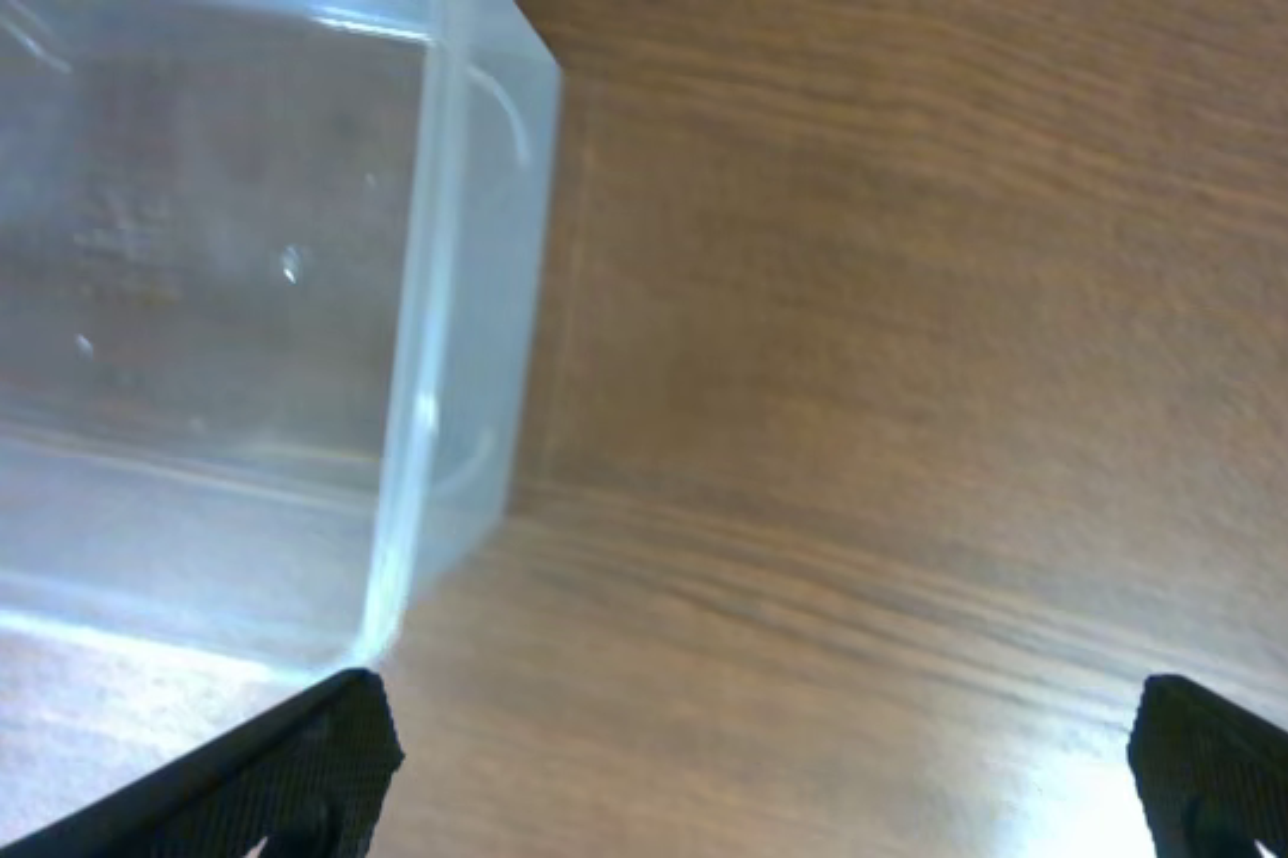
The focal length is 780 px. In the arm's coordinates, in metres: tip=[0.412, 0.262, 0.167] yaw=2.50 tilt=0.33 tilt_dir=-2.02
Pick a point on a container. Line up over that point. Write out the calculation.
Container: pixel (275, 156)
Spot straight below the gripper: (788, 474)
Offset right in the picture ≈ -0.179 m
Offset up in the picture ≈ 0.108 m
Picture right, in the arm's axes = (cos(yaw), sin(yaw)) = (cos(2.50), sin(2.50)) = (-0.801, 0.598)
Picture up, in the arm's axes = (-sin(yaw), cos(yaw)) = (-0.598, -0.801)
Move = offset right × picture right + offset up × picture up = -0.179 × (-0.801, 0.598) + 0.108 × (-0.598, -0.801) = (0.079, -0.194) m
Target = tip + move = (0.412, 0.262) + (0.079, -0.194) = (0.491, 0.068) m
Length of the move = √(0.079² + (-0.194)²) = 0.209 m
Already lined up (within 0.02 m)? 0.209 ≥ 0.02, so no
